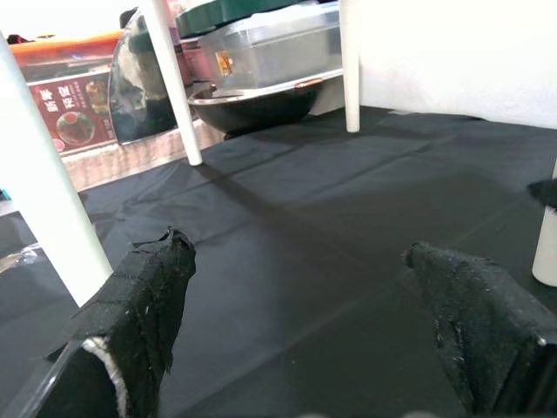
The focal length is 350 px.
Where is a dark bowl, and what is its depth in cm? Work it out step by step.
Position in the image: (223, 117)
Edges: (196, 113), (311, 107)
Apparent span = √((311 − 196)² + (113 − 107)²) = 115 px
Actual span ≈ 27.7 cm
Depth = focal length × actual span ÷ apparent span = 350 × 27.7 ÷ 115 = 84.3 cm
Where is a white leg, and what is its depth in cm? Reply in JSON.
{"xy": [172, 73], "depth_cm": 60.0}
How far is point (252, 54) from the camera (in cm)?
72.9
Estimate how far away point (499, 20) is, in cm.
55.5
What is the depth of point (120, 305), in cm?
6.5
